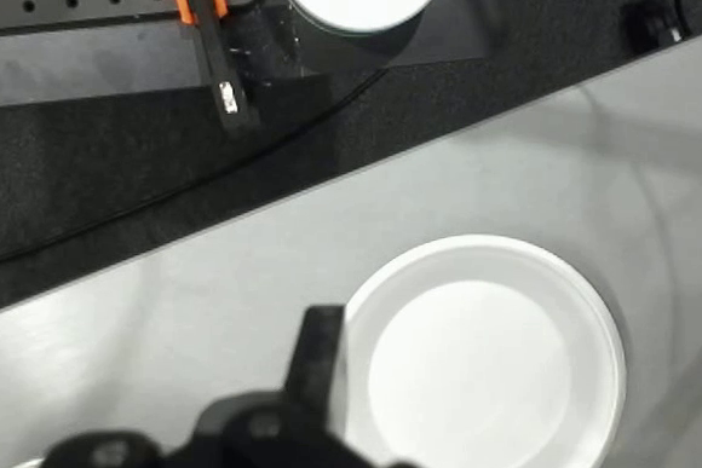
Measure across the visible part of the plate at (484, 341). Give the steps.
Real size ≈ 21.7 cm
Opposite edges: (349, 304), (616, 429)
Size in pixels = √((616 - 349)² + (429 - 304)²) = 295 px
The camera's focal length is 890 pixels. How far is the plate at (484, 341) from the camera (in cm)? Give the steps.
Distance = focal length × real size / size in pixels = 890 × 21.7 / 295 = 65.5 cm
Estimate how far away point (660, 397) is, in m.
0.683
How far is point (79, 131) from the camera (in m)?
1.330
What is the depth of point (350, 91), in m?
1.389
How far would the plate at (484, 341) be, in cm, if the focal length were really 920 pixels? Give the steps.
Distance = focal length × real size / size in pixels = 920 × 21.7 / 295 = 67.7 cm
